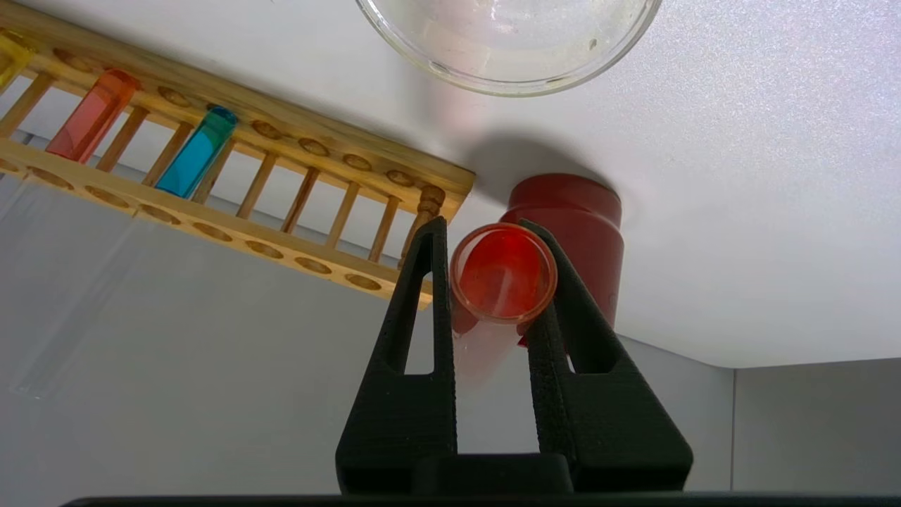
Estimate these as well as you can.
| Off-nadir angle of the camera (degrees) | 69 |
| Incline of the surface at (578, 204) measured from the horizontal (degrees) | 87 |
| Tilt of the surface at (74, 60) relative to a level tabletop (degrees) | 3 |
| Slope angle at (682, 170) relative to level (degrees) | 0 |
